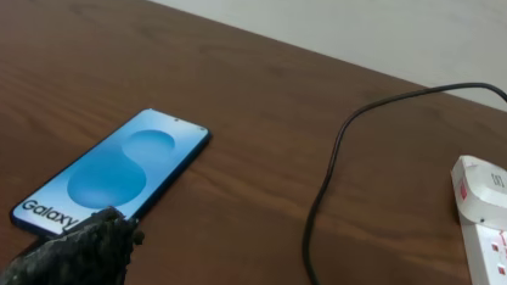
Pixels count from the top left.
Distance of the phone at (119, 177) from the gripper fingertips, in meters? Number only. 0.264
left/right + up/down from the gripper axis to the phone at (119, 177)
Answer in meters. 0.152 to the left; 0.118 down
